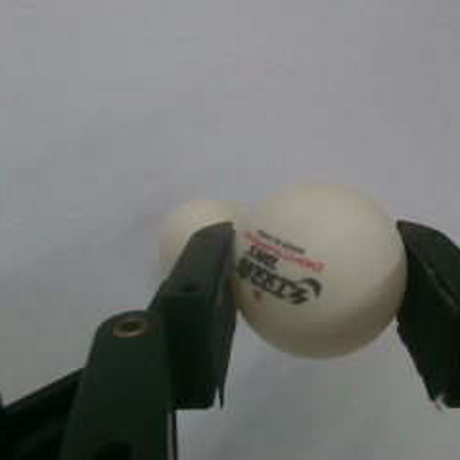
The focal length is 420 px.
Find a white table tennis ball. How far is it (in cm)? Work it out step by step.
Pixel: (202, 213)
Endpoints: (162, 245), (228, 203)
Size in the image = sqrt((228 - 162)**2 + (245 - 203)**2) = 78 px
Physical size ~ 3.2 cm
Depth = focal length * physical size / size in the image = 420 * 3.2 / 78 = 17.2 cm
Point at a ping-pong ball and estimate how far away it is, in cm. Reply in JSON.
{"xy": [321, 257], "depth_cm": 6.8}
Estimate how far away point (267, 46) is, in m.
0.299
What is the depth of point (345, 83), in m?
0.301
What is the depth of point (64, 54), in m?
0.243
